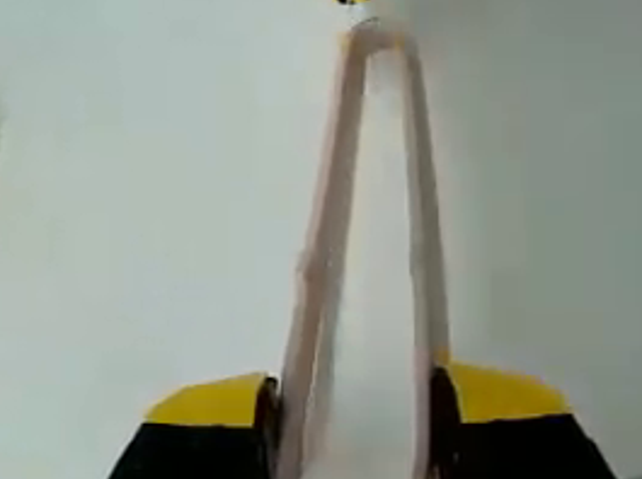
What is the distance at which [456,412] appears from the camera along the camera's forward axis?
9.3 centimetres

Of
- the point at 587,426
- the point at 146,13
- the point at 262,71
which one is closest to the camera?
the point at 587,426

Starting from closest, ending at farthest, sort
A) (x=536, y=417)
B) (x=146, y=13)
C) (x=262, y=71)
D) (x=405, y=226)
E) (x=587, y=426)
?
(x=536, y=417) < (x=587, y=426) < (x=405, y=226) < (x=262, y=71) < (x=146, y=13)

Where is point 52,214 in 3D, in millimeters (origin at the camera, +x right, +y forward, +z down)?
(-107, 185, -6)

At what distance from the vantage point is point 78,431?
0.159 metres

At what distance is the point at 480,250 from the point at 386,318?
3.2 cm

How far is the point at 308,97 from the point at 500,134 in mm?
63

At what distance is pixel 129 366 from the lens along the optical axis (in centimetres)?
15.9

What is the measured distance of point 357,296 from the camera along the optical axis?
5.64 inches

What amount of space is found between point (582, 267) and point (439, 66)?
0.076m

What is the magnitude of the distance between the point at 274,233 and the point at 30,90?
152 millimetres

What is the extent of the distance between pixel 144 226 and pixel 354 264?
0.247 feet

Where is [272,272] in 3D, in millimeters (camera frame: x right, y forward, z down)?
(-14, 152, 10)

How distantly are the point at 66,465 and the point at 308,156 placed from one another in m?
0.142

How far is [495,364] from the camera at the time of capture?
0.128m

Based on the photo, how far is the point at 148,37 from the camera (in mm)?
194

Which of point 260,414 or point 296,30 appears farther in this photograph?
point 296,30

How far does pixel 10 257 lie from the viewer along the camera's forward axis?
0.613 ft

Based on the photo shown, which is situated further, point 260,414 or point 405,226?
point 405,226

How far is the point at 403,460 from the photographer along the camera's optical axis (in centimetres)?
12.9

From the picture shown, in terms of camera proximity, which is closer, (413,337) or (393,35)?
(413,337)

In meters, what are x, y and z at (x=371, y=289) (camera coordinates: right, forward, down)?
(0.014, 0.143, 0.014)

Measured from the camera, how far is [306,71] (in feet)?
0.545
